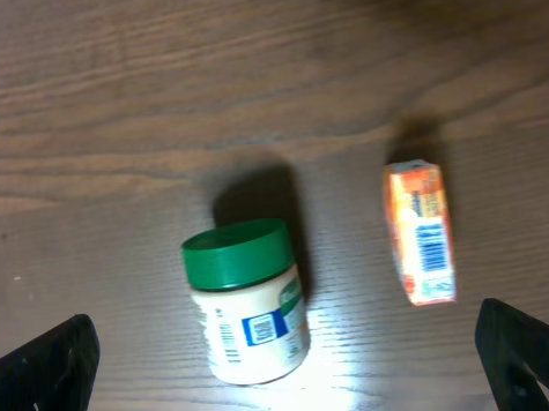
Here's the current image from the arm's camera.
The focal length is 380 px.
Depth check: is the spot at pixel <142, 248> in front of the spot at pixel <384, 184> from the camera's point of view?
No.
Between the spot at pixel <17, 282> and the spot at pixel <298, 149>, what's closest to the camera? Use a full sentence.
Between the spot at pixel <298, 149> and the spot at pixel <17, 282>, the nearer to the camera turns out to be the spot at pixel <298, 149>.
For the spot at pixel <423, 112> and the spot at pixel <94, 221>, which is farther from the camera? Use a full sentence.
In this photo, of the spot at pixel <423, 112> and the spot at pixel <94, 221>, the more distant one is the spot at pixel <94, 221>.
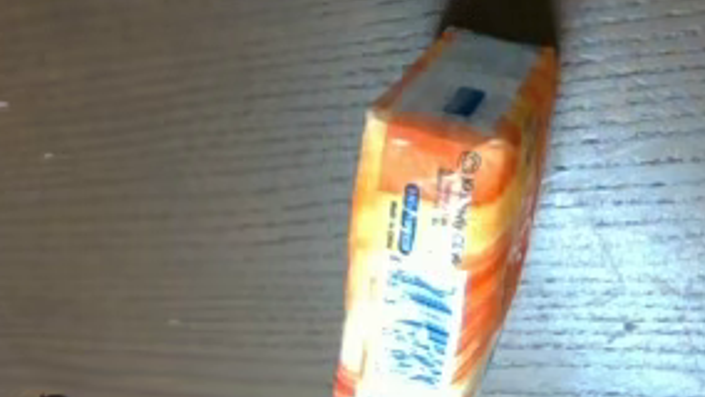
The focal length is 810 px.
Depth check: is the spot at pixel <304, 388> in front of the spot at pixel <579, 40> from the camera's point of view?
No.
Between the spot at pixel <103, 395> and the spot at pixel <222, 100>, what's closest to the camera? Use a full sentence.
Between the spot at pixel <222, 100> and the spot at pixel <103, 395>, the nearer to the camera turns out to be the spot at pixel <222, 100>.
